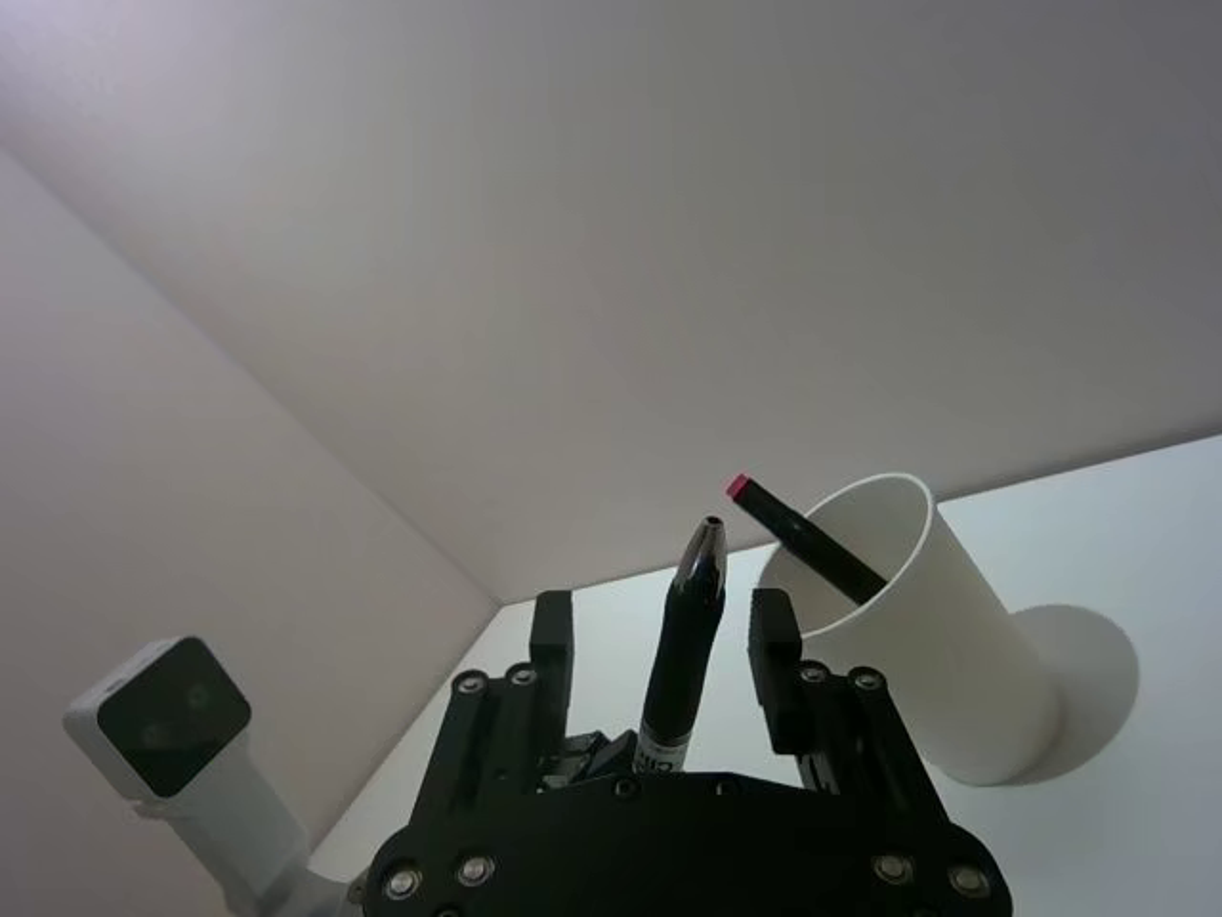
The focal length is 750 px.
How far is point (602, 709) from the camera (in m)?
0.613
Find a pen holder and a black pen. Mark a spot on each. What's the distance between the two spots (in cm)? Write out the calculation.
Pen holder: pixel (974, 692), depth ~ 28.5 cm
Black pen: pixel (697, 587), depth ~ 15.2 cm
Offset across the image ~ 13.6 cm
Depth offset = 28.5 - 15.2 = 13.3 cm
Total distance = sqrt(offset across the image**2 + depth offset**2) = sqrt(13.6**2 + 13.3**2) = 19.0 cm
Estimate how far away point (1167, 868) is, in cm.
24.3
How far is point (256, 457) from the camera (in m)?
0.929
